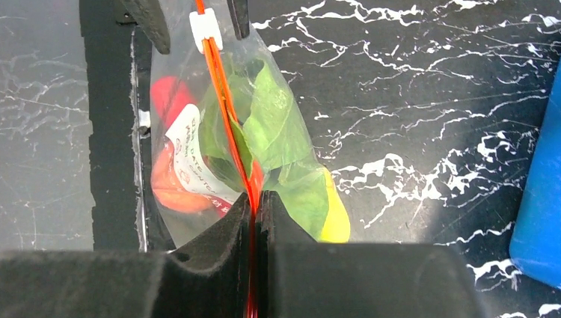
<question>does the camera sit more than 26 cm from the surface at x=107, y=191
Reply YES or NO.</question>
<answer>YES</answer>
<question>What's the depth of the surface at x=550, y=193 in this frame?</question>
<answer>32.1 cm</answer>
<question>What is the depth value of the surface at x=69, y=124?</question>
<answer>36.2 cm</answer>
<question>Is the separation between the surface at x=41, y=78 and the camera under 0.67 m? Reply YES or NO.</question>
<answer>YES</answer>
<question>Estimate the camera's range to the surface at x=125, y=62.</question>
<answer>37.8 cm</answer>
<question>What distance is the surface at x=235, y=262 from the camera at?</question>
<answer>8.4 cm</answer>
